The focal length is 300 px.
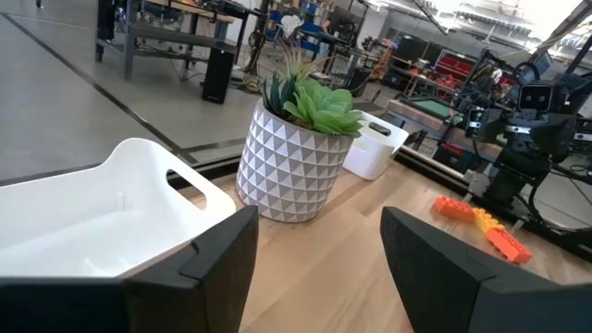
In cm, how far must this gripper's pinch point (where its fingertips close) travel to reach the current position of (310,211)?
27.6

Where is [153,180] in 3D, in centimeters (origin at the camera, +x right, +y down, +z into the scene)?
(-14.2, 1.1, 29.2)

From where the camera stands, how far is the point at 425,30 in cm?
451.6

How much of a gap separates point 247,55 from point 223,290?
5.323 m

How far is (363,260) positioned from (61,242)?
1.001 feet

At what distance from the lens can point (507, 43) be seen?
13.893ft

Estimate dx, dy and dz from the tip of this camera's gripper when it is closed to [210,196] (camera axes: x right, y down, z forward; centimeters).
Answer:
(-8.5, 0.4, 14.8)

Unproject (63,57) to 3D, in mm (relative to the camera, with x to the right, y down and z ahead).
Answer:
(-2492, -1184, 3149)

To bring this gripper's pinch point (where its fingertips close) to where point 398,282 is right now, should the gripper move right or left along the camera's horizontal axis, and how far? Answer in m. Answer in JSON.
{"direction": "right", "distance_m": 0.021}

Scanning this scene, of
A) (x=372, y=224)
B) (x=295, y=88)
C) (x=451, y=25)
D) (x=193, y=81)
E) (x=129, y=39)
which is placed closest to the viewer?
(x=295, y=88)

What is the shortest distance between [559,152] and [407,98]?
1.616 m

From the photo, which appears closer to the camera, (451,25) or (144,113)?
(144,113)

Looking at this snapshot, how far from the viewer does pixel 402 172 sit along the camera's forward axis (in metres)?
0.691

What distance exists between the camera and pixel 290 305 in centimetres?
27.2

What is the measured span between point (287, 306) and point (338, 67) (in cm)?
494.4

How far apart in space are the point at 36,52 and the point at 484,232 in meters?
4.134

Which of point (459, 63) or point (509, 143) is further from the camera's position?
point (459, 63)

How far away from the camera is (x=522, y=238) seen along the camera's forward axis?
1.916 ft

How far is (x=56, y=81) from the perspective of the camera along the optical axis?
2.635 metres

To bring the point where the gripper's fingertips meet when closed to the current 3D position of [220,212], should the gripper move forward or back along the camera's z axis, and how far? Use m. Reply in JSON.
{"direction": "forward", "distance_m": 0.142}

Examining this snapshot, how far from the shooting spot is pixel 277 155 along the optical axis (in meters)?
0.340

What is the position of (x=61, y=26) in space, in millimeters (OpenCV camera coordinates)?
(-3199, -1934, 4013)

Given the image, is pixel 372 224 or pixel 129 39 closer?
pixel 372 224

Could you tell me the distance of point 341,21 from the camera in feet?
15.332

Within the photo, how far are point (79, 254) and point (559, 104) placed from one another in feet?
2.165

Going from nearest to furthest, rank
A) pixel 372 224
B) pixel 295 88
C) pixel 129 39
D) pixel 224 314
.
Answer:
pixel 224 314, pixel 295 88, pixel 372 224, pixel 129 39

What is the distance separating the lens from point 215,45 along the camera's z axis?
345.5 centimetres
